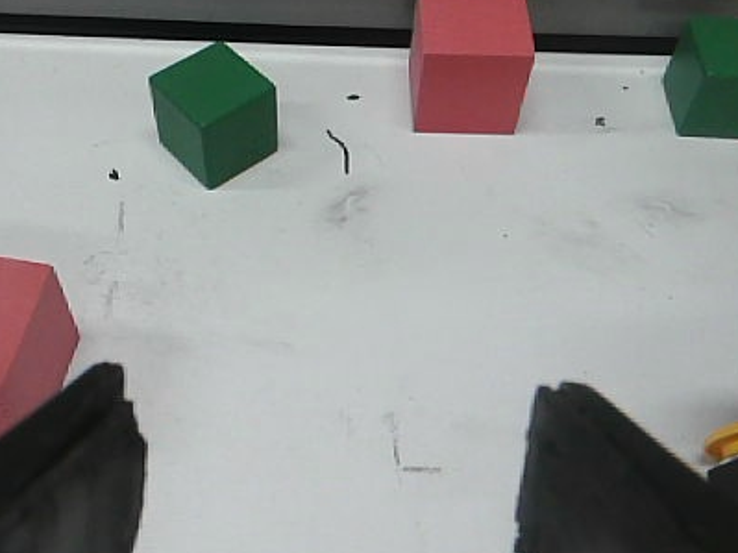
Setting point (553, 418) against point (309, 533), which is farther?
point (309, 533)

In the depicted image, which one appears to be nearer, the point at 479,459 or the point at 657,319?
the point at 479,459

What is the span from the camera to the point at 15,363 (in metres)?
0.352

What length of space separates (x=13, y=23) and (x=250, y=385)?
290 millimetres

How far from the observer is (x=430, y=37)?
469mm

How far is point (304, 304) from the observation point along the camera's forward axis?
0.443 metres

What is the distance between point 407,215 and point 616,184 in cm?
11.9

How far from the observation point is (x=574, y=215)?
1.591ft

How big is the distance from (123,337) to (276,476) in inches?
3.95

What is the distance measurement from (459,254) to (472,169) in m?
0.060

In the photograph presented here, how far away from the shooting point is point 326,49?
54.8cm

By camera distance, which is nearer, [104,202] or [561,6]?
[104,202]

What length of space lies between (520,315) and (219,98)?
0.184 meters

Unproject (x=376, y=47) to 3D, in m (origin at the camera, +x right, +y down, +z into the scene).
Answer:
(0.005, -0.142, 0.555)

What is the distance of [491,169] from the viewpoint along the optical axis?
50.0cm

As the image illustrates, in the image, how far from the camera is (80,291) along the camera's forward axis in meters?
0.438

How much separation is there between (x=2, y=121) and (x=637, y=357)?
359mm

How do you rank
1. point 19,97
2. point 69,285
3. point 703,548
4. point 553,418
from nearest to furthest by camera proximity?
point 703,548 → point 553,418 → point 69,285 → point 19,97

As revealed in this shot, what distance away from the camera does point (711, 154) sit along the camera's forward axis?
51.6 centimetres

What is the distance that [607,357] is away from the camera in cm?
43.6

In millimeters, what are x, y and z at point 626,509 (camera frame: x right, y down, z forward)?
(25, 23, 90)

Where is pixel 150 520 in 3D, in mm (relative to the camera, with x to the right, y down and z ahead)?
(-89, 100, 377)

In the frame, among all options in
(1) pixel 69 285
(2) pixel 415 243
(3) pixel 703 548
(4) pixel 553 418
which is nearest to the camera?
(3) pixel 703 548
